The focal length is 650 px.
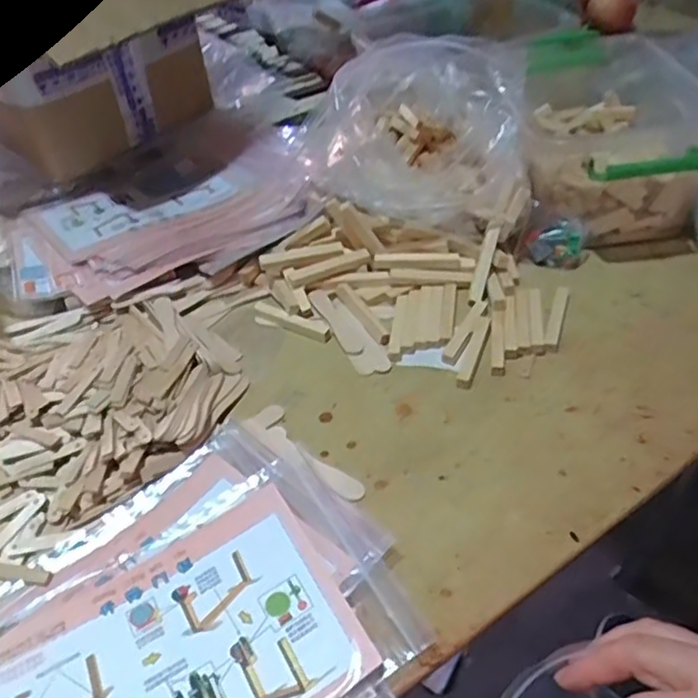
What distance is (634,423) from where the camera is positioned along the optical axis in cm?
47.5

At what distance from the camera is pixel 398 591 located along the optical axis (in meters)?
0.380

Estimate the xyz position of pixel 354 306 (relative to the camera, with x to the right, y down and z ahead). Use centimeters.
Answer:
(0.5, -3.8, 58.4)

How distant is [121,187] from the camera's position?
753mm

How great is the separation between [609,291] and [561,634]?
742mm

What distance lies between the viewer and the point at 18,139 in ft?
2.296

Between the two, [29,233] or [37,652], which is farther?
[29,233]

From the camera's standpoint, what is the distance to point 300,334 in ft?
1.904

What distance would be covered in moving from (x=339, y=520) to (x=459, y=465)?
0.101 meters

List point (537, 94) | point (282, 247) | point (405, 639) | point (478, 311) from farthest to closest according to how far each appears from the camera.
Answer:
point (537, 94), point (282, 247), point (478, 311), point (405, 639)

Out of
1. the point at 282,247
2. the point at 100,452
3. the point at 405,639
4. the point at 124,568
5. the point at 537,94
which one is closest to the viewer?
the point at 405,639

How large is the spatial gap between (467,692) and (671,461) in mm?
763

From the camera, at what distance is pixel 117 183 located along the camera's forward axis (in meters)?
0.758

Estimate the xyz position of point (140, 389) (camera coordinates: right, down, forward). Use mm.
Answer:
(-162, 32, 505)

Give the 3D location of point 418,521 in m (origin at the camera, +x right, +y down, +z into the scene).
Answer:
(0.047, 0.115, 0.434)

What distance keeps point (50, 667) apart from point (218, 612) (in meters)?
0.100

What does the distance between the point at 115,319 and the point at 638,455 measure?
0.446 metres

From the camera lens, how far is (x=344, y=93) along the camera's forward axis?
2.000 feet

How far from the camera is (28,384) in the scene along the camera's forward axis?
50.9 centimetres

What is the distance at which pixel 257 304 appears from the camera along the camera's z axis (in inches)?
23.97

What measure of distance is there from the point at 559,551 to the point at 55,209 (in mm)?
622

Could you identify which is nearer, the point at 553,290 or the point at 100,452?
the point at 100,452

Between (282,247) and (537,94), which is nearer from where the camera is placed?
(282,247)
